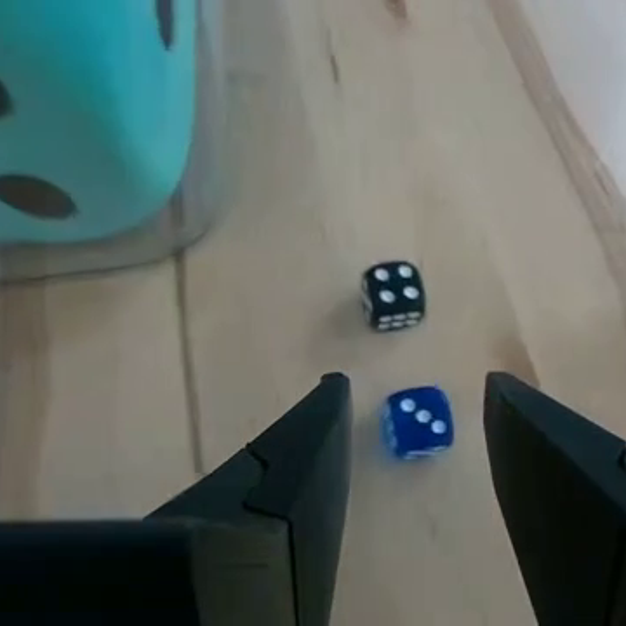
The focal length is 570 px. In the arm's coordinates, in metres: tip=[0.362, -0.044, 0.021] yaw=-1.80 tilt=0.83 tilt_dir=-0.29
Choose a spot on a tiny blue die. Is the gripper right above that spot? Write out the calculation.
Tiny blue die: at (416, 426)
Spot straight below the gripper: (415, 435)
Offset right in the picture ≈ 0.001 m
Offset up in the picture ≈ 0.002 m
Picture right, in the arm's axes = (cos(yaw), sin(yaw)) = (cos(-1.80), sin(-1.80)) = (-0.227, -0.974)
Picture up, in the arm's axes = (-sin(yaw), cos(yaw)) = (0.974, -0.227)
Move = offset right × picture right + offset up × picture up = 0.001 × (-0.227, -0.974) + 0.002 × (0.974, -0.227) = (0.002, -0.001) m
New position = tip + move = (0.362, -0.044) + (0.002, -0.001) = (0.364, -0.045) m
Length of the move = √(0.002² + (-0.001)²) = 0.002 m
Lined up (within 0.02 m)? 0.002 < 0.02, so yes
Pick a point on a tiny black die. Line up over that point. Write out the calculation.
Tiny black die: at (393, 294)
Spot straight below the gripper: (415, 435)
Offset right in the picture ≈ -0.004 m
Offset up in the picture ≈ 0.035 m
Picture right, in the arm's axes = (cos(yaw), sin(yaw)) = (cos(-1.80), sin(-1.80)) = (-0.227, -0.974)
Picture up, in the arm's axes = (-sin(yaw), cos(yaw)) = (0.974, -0.227)
Move = offset right × picture right + offset up × picture up = -0.004 × (-0.227, -0.974) + 0.035 × (0.974, -0.227) = (0.035, -0.004) m
New position = tip + move = (0.362, -0.044) + (0.035, -0.004) = (0.397, -0.048) m
Length of the move = √(0.035² + (-0.004)²) = 0.035 m
Already lined up (within 0.02 m)? 0.035 ≥ 0.02, so no
